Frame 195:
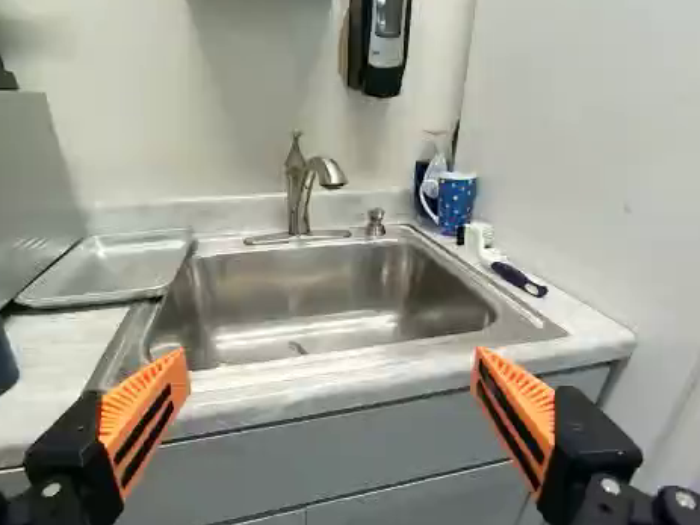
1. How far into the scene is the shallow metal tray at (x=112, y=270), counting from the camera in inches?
Approx. 26.9 in
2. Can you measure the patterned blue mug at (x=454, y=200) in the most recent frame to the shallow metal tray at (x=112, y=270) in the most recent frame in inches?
Approx. 29.4 in
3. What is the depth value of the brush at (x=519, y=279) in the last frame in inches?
Approx. 25.3 in
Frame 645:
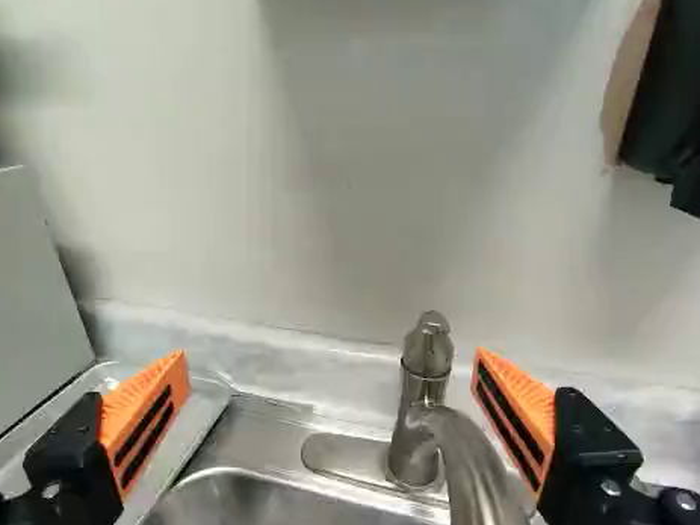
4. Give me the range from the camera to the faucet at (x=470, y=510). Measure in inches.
Approx. 7.2 in
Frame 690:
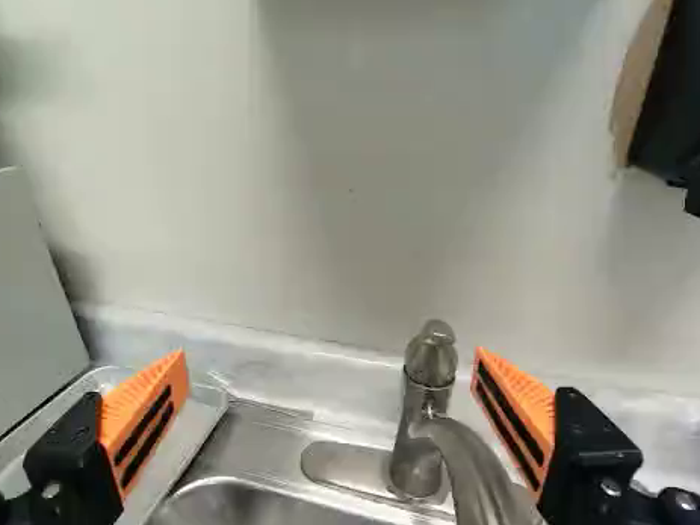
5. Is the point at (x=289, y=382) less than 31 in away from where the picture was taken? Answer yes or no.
Yes
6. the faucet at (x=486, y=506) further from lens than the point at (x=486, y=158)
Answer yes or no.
No
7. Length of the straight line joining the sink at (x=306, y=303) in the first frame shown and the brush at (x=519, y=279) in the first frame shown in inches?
Approx. 18.1 in
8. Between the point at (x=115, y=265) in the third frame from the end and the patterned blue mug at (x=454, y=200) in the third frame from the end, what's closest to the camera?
The point at (x=115, y=265) in the third frame from the end
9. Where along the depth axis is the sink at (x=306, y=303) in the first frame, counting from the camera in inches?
Approx. 33.9 in
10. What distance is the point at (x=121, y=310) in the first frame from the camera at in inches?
Approx. 21.6 in
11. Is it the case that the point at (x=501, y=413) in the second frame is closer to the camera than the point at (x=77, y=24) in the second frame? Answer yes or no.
Yes
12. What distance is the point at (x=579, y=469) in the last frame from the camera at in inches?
Approx. 4.3 in
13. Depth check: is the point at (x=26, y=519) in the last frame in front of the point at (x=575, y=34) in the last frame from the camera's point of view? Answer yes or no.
Yes
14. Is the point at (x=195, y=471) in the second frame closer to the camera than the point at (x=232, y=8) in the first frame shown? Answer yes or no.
Yes
